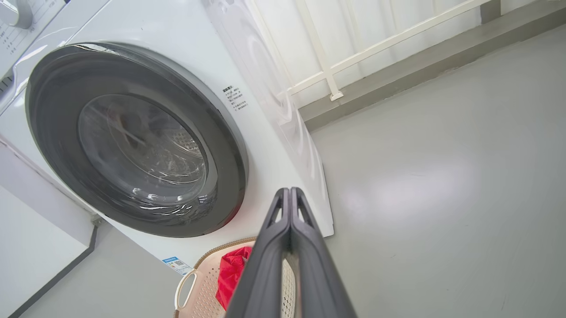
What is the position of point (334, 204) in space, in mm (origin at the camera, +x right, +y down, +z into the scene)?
(176, 154, 714)

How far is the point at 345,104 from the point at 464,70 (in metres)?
0.558

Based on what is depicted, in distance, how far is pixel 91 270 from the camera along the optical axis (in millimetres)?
1174

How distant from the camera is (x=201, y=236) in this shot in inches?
24.69

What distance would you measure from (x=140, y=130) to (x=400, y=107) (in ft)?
3.362

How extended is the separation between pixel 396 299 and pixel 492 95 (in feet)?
2.645

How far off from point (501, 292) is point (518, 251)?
0.298 ft

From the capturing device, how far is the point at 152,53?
363 mm

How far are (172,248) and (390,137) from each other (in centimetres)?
86.8

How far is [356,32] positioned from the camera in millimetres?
1109

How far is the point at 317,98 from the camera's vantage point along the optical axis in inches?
51.19

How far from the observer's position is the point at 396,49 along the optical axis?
1199mm

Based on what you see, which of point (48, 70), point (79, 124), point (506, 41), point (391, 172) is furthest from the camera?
point (506, 41)

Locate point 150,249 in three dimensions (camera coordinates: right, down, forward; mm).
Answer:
(-413, 293, 681)

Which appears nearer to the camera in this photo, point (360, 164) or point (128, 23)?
point (128, 23)

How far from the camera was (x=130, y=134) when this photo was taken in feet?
1.622

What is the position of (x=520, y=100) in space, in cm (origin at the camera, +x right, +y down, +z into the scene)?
(77.6, -18.3, 65.9)

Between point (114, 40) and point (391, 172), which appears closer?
point (114, 40)

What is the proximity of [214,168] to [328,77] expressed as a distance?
3.014 feet

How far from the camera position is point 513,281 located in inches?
13.82

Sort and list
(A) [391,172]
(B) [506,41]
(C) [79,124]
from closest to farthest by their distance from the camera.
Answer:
(C) [79,124] < (A) [391,172] < (B) [506,41]

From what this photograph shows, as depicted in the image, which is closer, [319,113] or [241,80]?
[241,80]

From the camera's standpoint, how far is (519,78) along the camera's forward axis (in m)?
0.745
